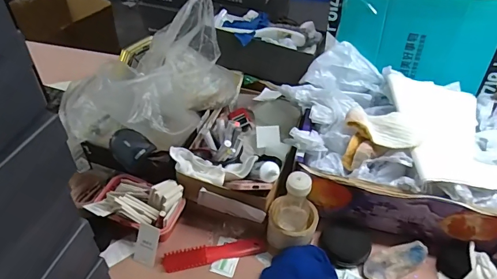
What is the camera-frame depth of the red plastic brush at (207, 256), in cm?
73.7
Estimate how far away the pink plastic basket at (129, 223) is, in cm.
76.2
